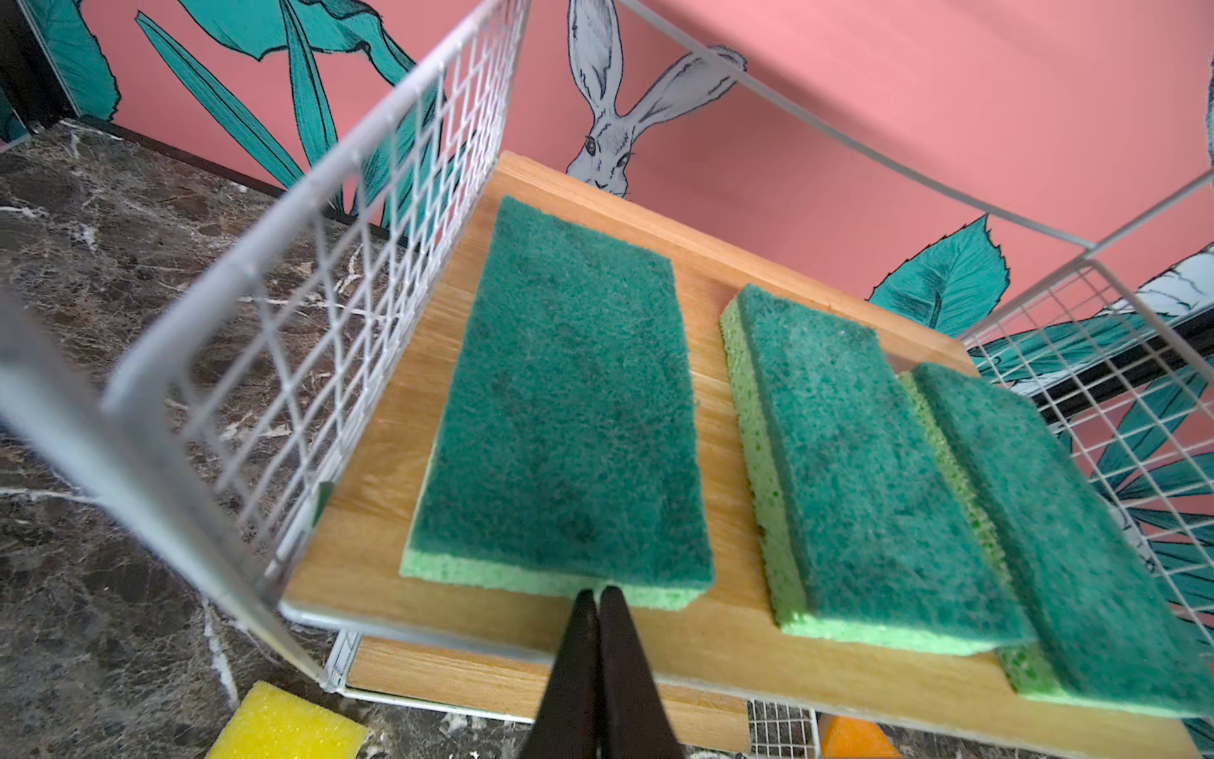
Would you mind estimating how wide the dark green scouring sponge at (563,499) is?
About 2.6 inches.
